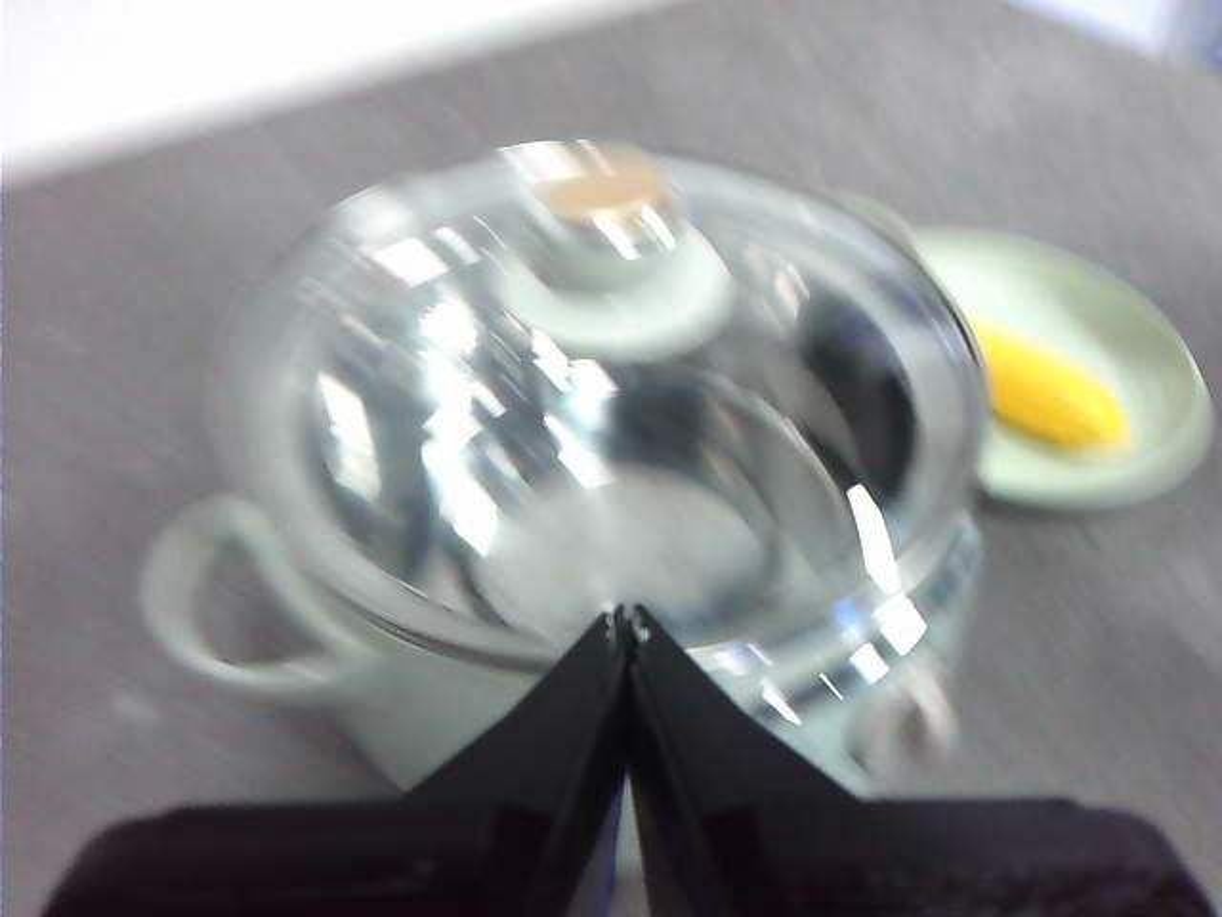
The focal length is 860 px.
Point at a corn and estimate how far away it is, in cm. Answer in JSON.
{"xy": [1045, 396], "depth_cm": 43.5}
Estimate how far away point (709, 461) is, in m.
0.383
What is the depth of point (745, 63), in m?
0.730
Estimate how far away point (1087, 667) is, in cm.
36.1
